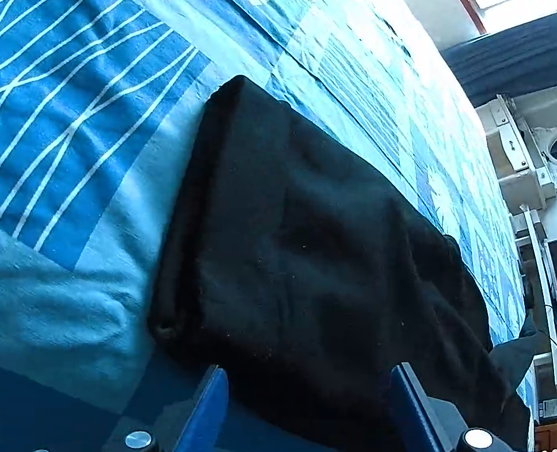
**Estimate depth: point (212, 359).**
0.119m or so.

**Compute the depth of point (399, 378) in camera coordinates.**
I'd say 0.097m.

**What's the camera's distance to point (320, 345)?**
The depth is 0.152m.

